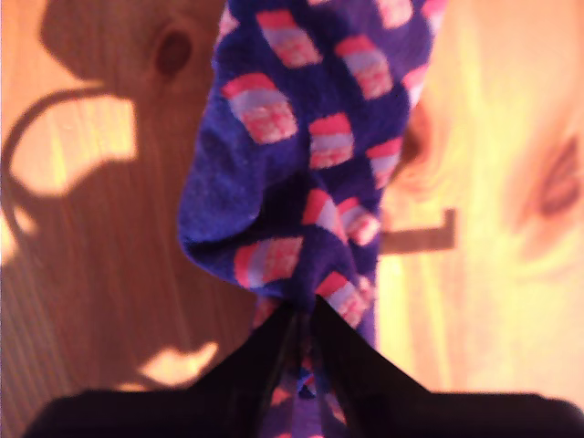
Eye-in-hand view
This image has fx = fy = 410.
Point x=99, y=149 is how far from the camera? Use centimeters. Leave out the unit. 15.2
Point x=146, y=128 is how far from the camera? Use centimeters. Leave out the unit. 15.4
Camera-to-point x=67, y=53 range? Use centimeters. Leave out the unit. 14.5
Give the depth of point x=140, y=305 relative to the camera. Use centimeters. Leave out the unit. 16.4
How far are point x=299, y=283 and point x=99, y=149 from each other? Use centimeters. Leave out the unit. 9.0
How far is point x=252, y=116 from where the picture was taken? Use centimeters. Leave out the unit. 12.3
